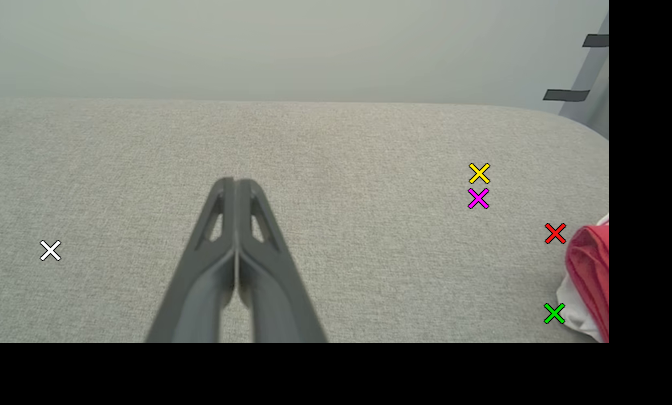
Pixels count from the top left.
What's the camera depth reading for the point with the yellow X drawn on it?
399 mm
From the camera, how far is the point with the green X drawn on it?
286 mm
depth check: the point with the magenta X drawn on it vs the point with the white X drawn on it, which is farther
the point with the magenta X drawn on it
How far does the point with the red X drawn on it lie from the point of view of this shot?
344 mm
